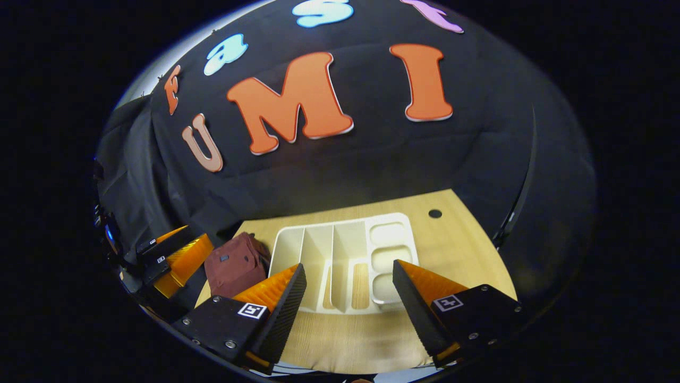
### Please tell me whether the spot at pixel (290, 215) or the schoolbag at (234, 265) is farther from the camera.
spot at pixel (290, 215)

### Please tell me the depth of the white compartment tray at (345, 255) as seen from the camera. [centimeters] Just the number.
49.1

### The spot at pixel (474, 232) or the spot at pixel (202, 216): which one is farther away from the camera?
spot at pixel (202, 216)

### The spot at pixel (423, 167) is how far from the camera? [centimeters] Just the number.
54.9

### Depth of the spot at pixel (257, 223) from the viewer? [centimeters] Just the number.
80.9

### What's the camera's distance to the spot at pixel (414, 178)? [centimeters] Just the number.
59.3

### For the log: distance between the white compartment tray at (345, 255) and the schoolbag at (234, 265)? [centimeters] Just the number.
39.5

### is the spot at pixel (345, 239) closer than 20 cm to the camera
nope

